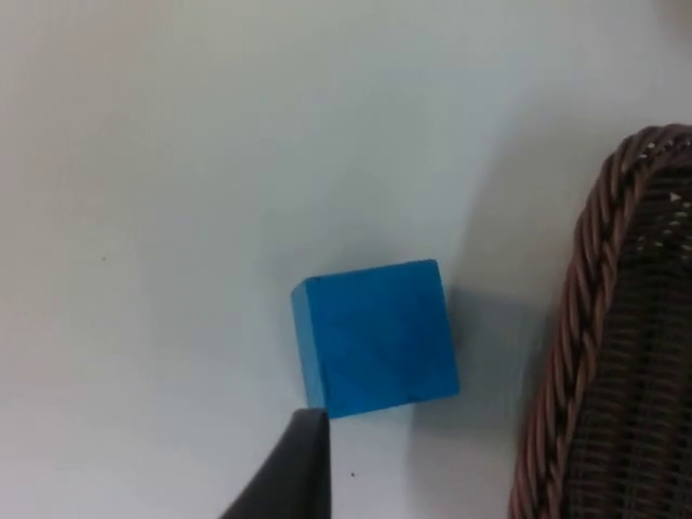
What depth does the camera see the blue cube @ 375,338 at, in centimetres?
22.9 cm

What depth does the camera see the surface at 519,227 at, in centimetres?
29.8 cm

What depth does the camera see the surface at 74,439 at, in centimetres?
25.3 cm

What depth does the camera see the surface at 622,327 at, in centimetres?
28.6 cm

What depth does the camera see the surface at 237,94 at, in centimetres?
28.4 cm

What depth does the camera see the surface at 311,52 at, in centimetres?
29.2 cm

